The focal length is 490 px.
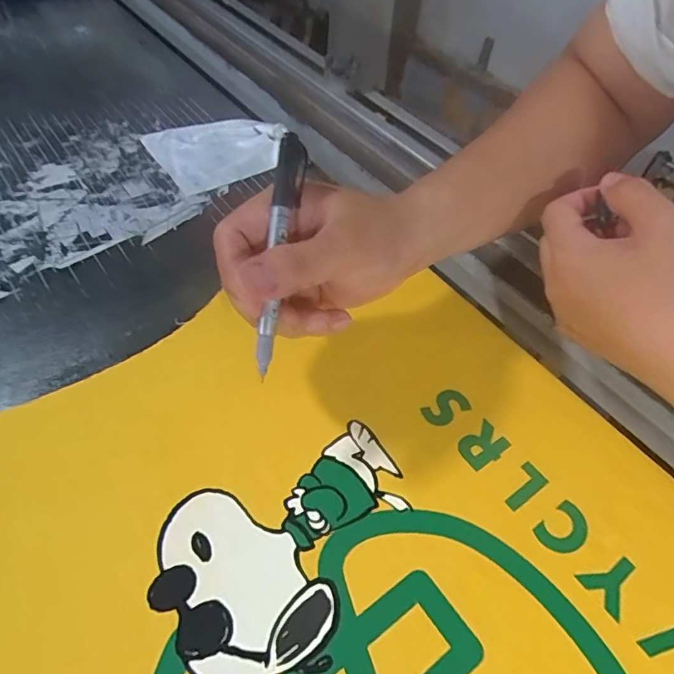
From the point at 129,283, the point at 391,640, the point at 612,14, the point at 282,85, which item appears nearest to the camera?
the point at 391,640

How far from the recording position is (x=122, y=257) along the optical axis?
40.3 centimetres

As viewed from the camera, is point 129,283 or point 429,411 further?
point 129,283

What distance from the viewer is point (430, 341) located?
36.3cm

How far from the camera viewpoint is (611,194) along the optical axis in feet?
1.008

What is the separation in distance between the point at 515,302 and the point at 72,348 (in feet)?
1.092

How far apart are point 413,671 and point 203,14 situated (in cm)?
81.3

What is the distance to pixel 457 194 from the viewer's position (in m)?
0.316

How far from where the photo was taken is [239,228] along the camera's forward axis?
25.6 cm

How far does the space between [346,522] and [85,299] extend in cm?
25.3

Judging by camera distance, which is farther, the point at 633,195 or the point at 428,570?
the point at 633,195

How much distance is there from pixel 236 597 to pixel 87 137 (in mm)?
467

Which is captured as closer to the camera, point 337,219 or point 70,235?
point 337,219

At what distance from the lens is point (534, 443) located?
0.306 meters

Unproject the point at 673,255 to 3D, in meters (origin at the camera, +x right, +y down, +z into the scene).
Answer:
(0.184, -0.044, 0.265)

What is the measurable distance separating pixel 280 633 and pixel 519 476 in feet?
0.524

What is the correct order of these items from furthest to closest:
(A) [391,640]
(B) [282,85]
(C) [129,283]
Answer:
(B) [282,85] → (C) [129,283] → (A) [391,640]

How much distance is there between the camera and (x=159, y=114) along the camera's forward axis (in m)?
0.539

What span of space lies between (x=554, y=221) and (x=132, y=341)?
0.290 meters

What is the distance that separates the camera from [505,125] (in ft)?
1.107

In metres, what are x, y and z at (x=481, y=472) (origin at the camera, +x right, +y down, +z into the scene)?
(0.087, 0.081, 0.291)

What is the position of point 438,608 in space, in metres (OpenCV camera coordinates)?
(0.051, 0.136, 0.241)

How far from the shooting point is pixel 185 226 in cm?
43.4
